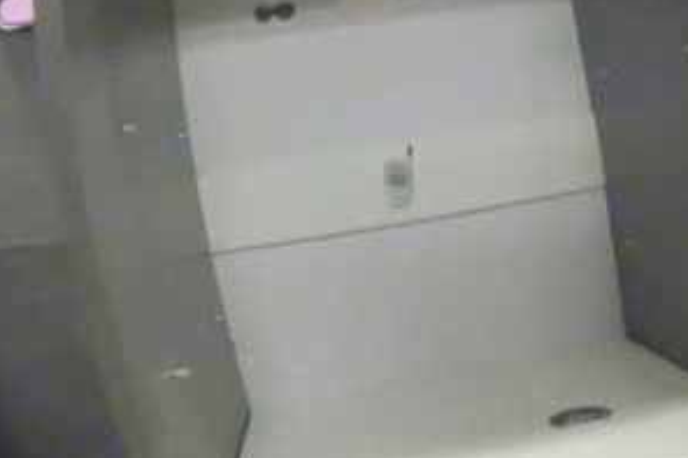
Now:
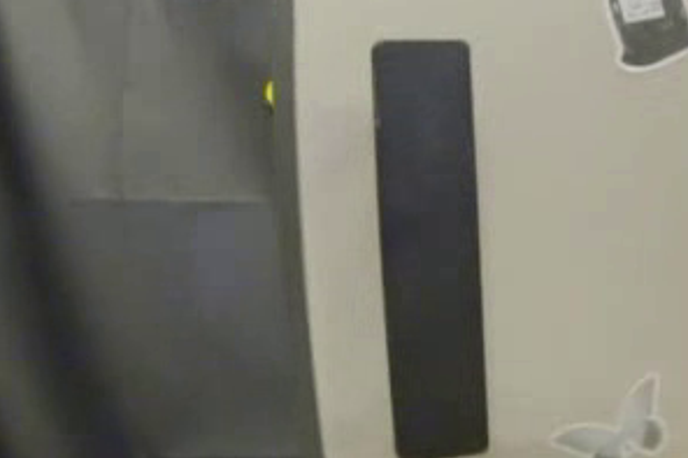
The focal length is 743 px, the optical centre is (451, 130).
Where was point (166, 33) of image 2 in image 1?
[8, 78]
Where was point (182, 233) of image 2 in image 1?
[49, 275]
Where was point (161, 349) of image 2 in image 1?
[50, 392]
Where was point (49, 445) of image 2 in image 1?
out of view
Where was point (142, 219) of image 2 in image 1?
[10, 266]
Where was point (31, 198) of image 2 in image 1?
out of view
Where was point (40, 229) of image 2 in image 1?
out of view
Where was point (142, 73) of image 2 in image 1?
out of view
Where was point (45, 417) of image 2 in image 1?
out of view
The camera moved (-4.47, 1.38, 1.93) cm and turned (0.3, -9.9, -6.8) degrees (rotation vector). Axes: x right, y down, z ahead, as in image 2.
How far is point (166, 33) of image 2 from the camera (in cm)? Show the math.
In image 1: (8, 78)
Lens distortion: too large to triangulate
Depth ≈ 105.0 cm
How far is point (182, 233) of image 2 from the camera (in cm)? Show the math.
In image 1: (49, 275)
Lens distortion: too large to triangulate
Depth ≈ 96.6 cm
